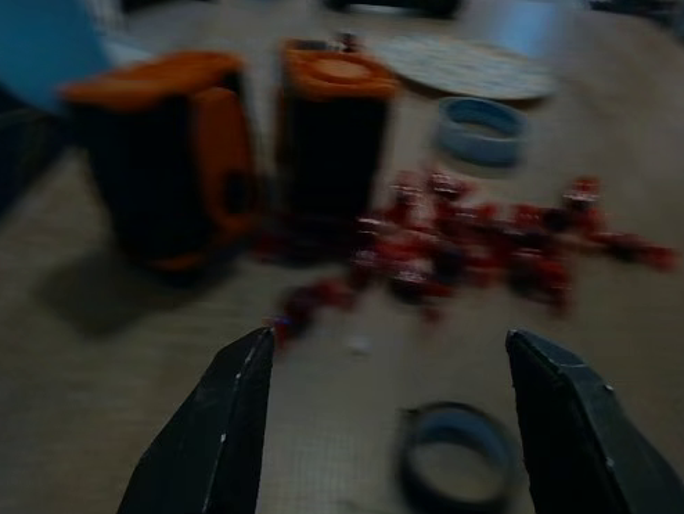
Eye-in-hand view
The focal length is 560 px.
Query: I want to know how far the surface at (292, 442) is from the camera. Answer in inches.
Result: about 8.6 inches
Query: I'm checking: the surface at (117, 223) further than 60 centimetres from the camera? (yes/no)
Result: no
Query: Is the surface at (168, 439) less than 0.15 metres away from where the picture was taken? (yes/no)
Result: yes
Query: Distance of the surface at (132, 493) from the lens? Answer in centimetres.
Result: about 6.9 centimetres
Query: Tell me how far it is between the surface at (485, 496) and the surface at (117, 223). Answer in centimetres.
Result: about 20.9 centimetres
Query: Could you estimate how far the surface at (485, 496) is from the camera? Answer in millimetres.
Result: about 207 millimetres
